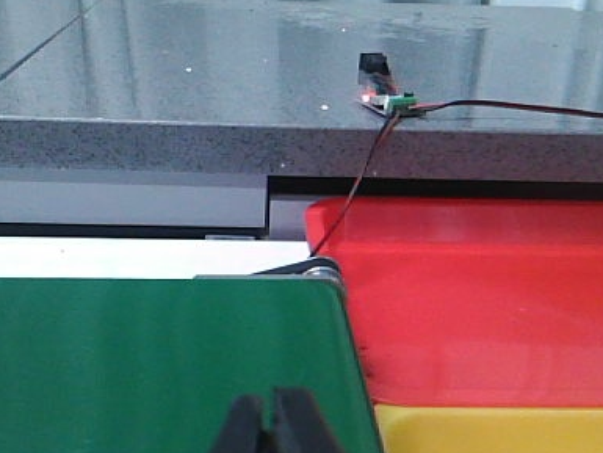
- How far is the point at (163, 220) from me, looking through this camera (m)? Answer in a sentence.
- In camera coordinates, the point at (163, 220) has a depth of 0.598 m.
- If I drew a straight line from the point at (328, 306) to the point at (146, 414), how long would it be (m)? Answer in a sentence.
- A straight line from the point at (328, 306) to the point at (146, 414) would be 0.113 m long.
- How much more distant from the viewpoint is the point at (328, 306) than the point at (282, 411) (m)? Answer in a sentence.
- Seen from the camera, the point at (328, 306) lies further off than the point at (282, 411) by about 0.271 m.
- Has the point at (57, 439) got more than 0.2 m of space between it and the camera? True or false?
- true
